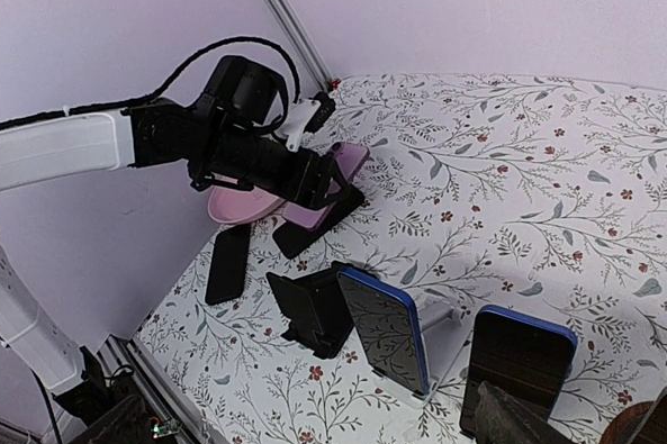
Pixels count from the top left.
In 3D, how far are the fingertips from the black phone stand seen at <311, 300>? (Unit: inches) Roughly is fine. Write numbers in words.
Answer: Eleven inches.
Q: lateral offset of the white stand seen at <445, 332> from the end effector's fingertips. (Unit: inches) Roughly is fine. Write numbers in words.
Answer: Right: six inches.
